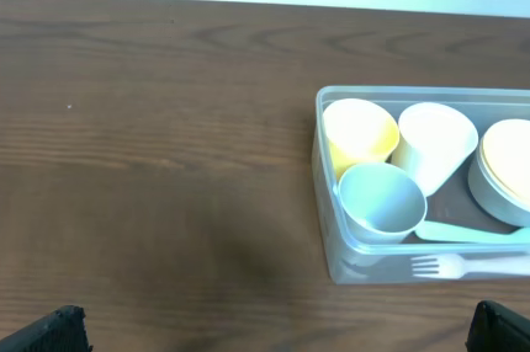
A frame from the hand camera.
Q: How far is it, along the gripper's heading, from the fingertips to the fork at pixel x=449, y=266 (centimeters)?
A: Still 21.9cm.
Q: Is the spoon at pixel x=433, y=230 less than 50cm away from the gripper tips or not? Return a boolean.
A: True
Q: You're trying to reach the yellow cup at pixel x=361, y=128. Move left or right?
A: Right, no doubt.
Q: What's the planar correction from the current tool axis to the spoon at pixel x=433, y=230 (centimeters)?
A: The gripper should go 17.0cm right and 15.6cm down.
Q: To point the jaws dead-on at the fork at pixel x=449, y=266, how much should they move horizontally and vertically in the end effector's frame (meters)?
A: It's 0.156m right and 0.146m down.
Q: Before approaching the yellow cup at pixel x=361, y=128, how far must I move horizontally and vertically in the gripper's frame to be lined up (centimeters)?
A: Shift 9.1cm right and 5.5cm down.
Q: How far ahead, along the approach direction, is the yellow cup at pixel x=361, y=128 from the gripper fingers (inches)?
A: 13.2in along the approach axis.
